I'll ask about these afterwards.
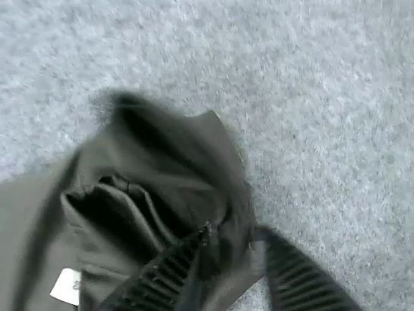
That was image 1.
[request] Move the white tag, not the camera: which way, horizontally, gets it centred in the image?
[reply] right
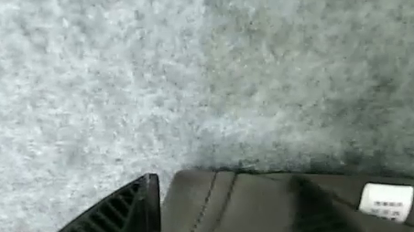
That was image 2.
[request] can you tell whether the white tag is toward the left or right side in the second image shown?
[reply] right
